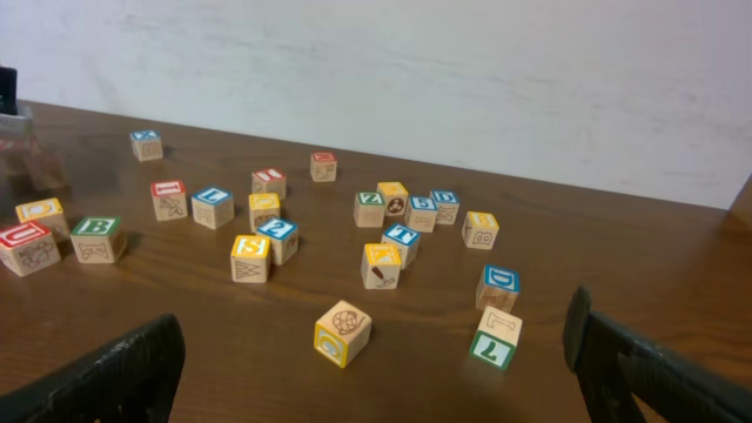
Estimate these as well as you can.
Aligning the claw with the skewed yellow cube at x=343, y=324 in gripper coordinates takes 2 cm to the left and 12 cm down.
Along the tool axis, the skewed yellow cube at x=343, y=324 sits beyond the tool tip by 14 cm.
